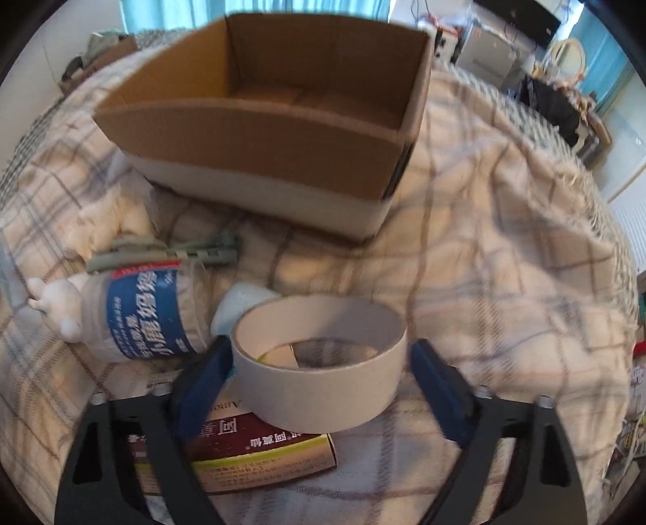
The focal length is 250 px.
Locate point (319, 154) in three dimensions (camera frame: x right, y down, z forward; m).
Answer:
(-0.001, -0.048, 0.095)

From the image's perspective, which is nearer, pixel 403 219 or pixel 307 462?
pixel 307 462

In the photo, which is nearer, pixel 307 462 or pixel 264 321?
pixel 307 462

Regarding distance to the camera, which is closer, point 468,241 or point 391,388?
point 391,388

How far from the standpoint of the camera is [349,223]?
0.470ft

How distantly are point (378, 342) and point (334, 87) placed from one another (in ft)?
0.848

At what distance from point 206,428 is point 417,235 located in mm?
175

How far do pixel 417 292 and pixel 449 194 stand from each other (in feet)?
0.305

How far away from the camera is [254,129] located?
0.091m

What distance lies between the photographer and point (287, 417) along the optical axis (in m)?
0.078

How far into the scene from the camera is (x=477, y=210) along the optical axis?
7.22 inches

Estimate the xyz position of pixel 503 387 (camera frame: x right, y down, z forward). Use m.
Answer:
(0.092, 0.059, 0.090)

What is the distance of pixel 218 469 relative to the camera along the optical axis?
0.225ft

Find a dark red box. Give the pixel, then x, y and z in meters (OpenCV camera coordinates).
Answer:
(250, 452), at (-0.027, 0.069, 0.073)

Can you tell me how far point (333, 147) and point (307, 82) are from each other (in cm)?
21.3

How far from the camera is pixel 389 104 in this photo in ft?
0.719

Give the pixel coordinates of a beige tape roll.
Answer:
(323, 364)

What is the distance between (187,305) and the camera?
121 mm

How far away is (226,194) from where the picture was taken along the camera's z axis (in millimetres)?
150

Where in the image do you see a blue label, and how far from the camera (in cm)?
(133, 311), 10.9 cm
